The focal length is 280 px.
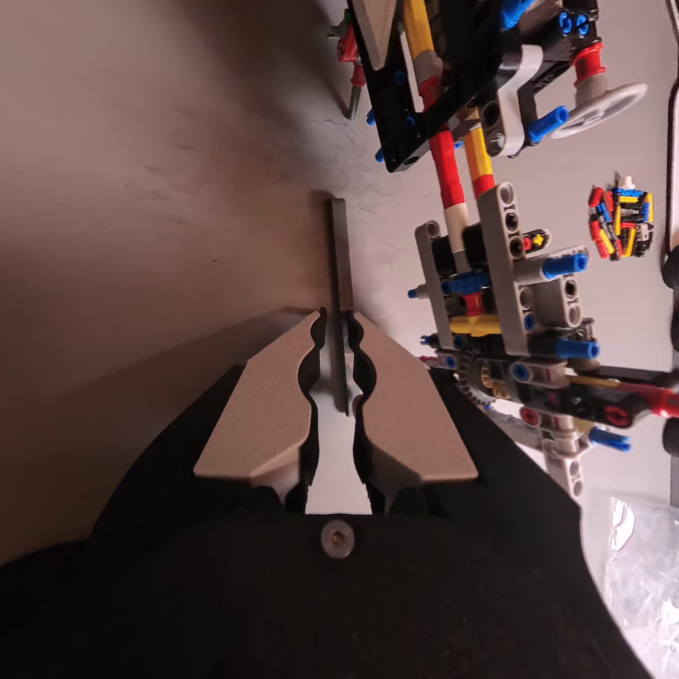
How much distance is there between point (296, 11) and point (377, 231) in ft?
0.368

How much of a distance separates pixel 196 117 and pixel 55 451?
160 millimetres

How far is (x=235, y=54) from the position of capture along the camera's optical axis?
134mm

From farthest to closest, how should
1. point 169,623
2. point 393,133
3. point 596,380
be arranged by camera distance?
point 393,133 → point 596,380 → point 169,623

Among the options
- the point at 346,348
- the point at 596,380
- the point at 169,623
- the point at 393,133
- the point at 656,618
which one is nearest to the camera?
the point at 169,623

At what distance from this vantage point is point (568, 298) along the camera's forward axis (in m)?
0.085

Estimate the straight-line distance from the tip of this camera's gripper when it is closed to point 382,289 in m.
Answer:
0.034

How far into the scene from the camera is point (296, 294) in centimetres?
15.3

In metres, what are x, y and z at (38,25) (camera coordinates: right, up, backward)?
(-0.117, 0.122, -0.111)

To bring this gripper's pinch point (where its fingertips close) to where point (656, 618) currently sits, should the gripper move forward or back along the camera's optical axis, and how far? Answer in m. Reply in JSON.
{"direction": "forward", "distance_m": 0.104}

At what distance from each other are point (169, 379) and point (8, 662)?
0.370ft

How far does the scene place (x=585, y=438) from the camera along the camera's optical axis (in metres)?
0.090

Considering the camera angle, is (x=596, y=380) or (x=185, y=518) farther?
(x=596, y=380)

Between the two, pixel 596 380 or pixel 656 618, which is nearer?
pixel 596 380

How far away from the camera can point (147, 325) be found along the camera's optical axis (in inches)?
5.15

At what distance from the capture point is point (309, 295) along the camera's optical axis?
6.12 inches

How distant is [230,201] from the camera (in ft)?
0.454

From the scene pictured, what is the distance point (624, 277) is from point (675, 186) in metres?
0.100

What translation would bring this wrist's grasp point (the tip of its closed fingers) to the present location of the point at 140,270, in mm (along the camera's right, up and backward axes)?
(-90, 17, 25)

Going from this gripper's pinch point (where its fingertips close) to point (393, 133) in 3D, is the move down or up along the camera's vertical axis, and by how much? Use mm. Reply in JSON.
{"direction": "up", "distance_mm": 67}

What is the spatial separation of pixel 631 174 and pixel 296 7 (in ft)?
0.934

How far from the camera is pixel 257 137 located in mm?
140

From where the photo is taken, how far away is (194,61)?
129 millimetres

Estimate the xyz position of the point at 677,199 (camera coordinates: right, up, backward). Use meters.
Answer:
(0.306, 0.126, -0.258)

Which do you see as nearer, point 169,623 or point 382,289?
point 169,623

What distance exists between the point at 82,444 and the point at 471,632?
0.516ft

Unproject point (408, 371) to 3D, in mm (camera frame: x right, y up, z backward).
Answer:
(23, -11, -94)
